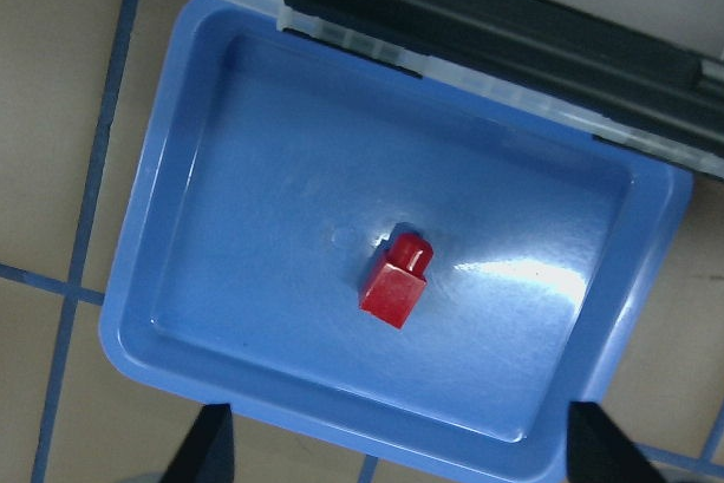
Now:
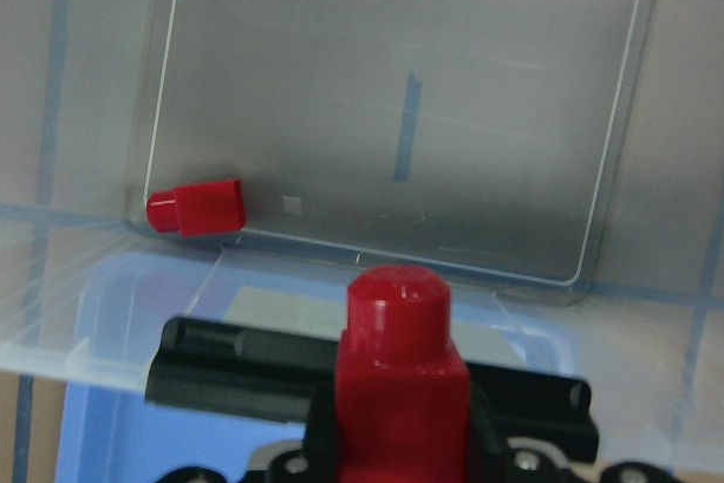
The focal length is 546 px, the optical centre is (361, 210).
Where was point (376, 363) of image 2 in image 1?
moved
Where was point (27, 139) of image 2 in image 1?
out of view
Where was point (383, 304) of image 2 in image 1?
moved
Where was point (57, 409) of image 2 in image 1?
[132, 156]
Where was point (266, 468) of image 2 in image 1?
on the gripper
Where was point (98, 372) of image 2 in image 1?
out of view
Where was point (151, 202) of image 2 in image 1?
out of view
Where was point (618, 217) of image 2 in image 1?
out of view
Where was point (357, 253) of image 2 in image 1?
hidden
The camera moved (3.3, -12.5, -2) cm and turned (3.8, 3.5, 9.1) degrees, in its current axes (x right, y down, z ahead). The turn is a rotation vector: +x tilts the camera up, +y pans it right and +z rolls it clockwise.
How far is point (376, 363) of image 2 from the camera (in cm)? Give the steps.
In image 1: it moved, so can't triangulate
Depth ≈ 13.3 cm
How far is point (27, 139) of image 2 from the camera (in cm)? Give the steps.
In image 1: out of view, so can't triangulate
Depth ≈ 35.6 cm
